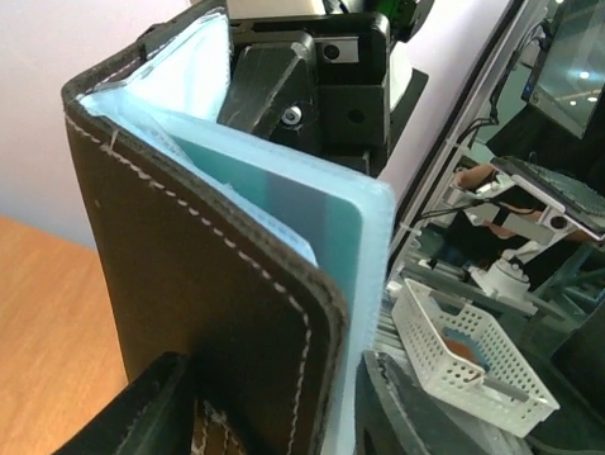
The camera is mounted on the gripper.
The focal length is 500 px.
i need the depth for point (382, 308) 103.5 cm
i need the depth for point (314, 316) 6.5 cm
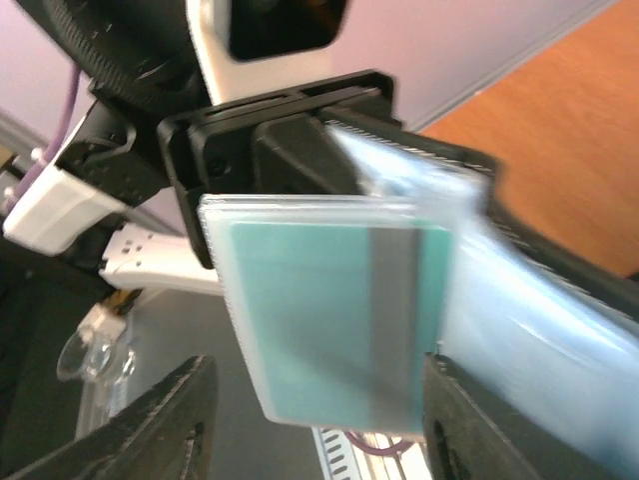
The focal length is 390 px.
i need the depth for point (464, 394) 7.1 cm
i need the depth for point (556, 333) 6.6 cm
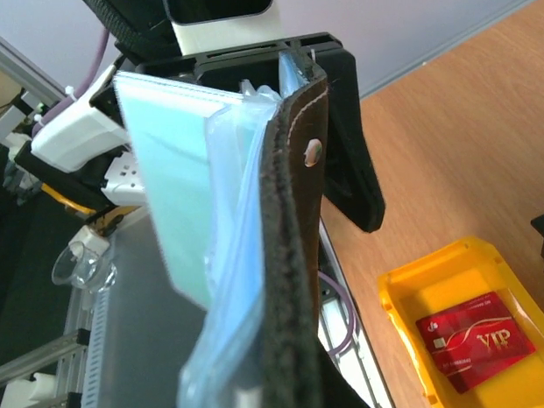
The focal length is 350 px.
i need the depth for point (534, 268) 37.4 cm
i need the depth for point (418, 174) 50.4 cm
